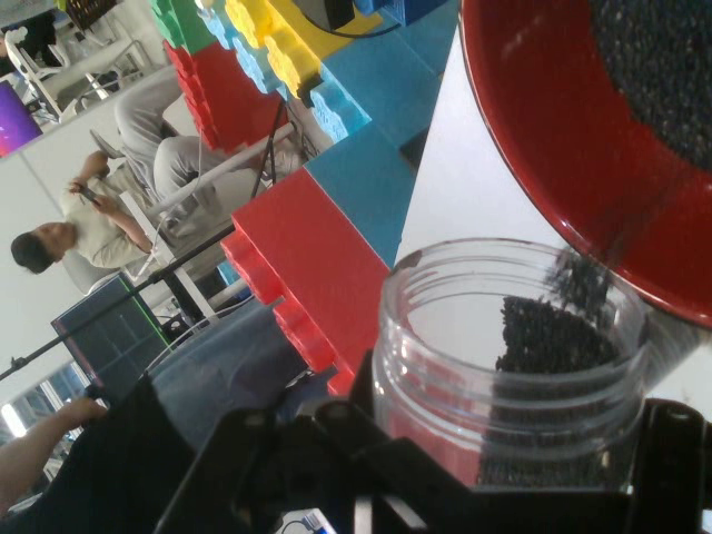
In the real scene, the bowl at x=535, y=134 and the spot at pixel x=6, y=96 are separated by 14.4 ft, point to point.
Of the two, the spot at pixel x=240, y=40 and the bowl at x=535, y=134, the one nearest the camera is the bowl at x=535, y=134.
Looking at the spot at pixel x=249, y=235 and the spot at pixel x=152, y=211, the one further back is the spot at pixel x=152, y=211.
The spot at pixel x=6, y=96 lies at roughly 13.1 ft from the camera.
The spot at pixel x=109, y=160 lies at roughly 9.6 ft from the camera.
Seen from the camera, the spot at pixel x=515, y=140 lies at a depth of 0.8 ft.
